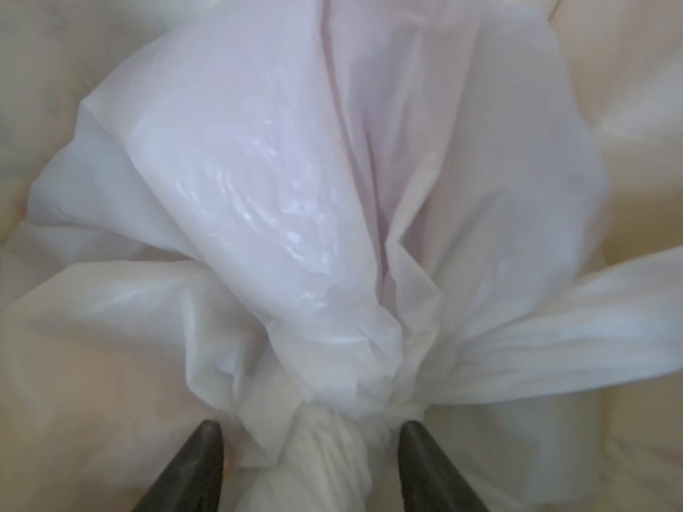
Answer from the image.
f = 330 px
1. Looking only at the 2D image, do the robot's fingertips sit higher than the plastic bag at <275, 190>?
No
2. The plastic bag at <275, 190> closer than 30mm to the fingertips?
No
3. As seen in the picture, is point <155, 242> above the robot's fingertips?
Yes
